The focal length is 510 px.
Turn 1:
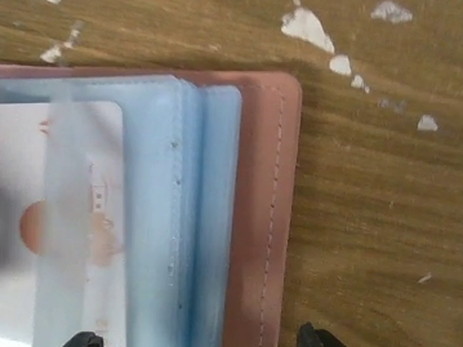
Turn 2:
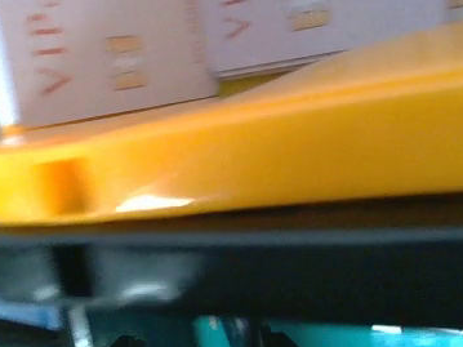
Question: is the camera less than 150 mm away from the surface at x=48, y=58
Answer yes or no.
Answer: Yes

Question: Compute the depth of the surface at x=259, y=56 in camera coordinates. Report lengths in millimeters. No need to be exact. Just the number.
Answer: 117

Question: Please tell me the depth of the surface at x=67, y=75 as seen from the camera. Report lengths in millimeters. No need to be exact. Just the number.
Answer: 95

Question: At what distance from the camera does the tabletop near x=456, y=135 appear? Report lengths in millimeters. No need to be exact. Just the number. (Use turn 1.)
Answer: 114

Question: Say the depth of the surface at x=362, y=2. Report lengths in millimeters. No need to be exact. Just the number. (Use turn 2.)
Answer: 106

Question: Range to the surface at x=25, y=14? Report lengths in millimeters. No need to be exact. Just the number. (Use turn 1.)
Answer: 134

